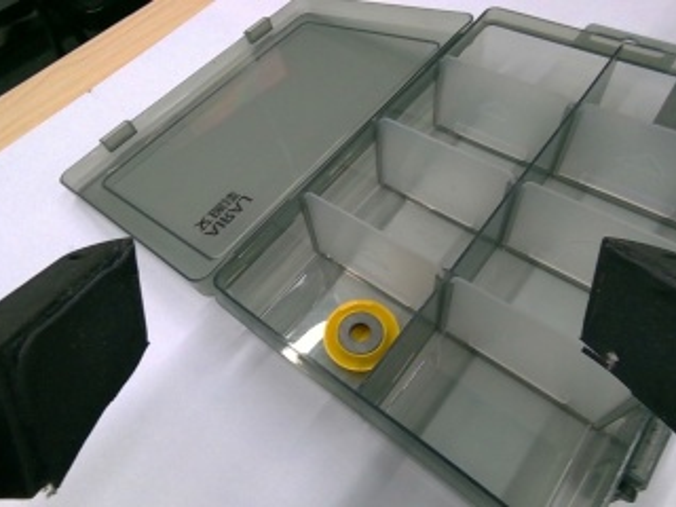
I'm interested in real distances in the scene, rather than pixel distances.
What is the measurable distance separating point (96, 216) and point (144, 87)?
0.107m

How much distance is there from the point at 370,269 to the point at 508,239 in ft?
0.200

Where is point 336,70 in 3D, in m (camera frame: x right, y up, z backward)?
(-0.001, 0.112, -0.281)

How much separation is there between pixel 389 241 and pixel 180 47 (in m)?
0.252

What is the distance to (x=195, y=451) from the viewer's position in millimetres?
171

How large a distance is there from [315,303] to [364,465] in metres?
0.067

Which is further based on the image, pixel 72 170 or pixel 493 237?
pixel 72 170

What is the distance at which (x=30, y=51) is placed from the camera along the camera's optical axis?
1.633 meters

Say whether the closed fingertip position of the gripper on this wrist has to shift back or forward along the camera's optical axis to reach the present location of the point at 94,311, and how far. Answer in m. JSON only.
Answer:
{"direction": "back", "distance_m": 0.041}

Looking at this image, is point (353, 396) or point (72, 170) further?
point (72, 170)

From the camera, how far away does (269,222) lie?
173 millimetres

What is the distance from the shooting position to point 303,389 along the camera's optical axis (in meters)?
0.179

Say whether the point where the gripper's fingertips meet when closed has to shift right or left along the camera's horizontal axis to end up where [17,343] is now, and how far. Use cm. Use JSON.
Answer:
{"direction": "left", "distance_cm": 4.9}

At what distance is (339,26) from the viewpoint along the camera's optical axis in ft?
1.008

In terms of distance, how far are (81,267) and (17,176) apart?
25.0cm

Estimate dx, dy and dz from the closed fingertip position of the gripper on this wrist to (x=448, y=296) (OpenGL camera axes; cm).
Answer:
(3.0, -0.7, -4.3)

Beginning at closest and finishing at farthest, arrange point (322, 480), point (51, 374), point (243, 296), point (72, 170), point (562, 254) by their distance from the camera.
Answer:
1. point (51, 374)
2. point (322, 480)
3. point (562, 254)
4. point (243, 296)
5. point (72, 170)

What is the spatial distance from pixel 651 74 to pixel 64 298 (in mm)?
241

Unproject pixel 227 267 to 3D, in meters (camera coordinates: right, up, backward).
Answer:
(-0.040, -0.005, -0.165)

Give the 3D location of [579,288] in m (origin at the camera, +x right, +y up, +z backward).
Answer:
(0.098, -0.014, -0.186)

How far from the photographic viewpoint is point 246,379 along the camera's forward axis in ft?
0.602

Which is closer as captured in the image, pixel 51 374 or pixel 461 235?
pixel 51 374

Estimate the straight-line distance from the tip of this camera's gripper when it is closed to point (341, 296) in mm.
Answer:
84

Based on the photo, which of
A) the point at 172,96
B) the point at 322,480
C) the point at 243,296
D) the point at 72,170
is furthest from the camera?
the point at 172,96

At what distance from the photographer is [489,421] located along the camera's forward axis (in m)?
0.162

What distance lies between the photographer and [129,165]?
10.05 inches

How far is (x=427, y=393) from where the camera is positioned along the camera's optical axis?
170 mm
